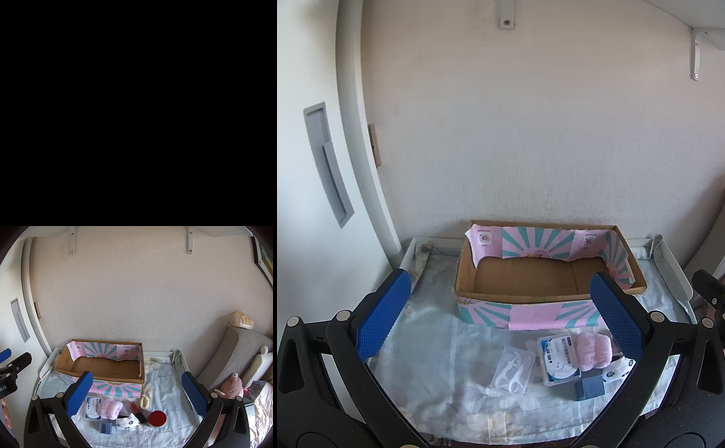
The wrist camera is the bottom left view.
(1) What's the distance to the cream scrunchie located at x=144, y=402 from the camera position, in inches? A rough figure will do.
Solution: 13 in
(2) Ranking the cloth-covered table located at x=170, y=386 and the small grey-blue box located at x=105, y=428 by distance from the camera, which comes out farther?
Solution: the cloth-covered table
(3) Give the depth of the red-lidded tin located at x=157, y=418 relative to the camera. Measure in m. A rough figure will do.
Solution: 0.26 m
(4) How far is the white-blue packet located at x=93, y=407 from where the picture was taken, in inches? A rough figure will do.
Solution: 11 in
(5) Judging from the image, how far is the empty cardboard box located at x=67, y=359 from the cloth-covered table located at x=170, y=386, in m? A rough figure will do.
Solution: 0.44 m
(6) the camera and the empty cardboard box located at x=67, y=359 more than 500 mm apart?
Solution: no
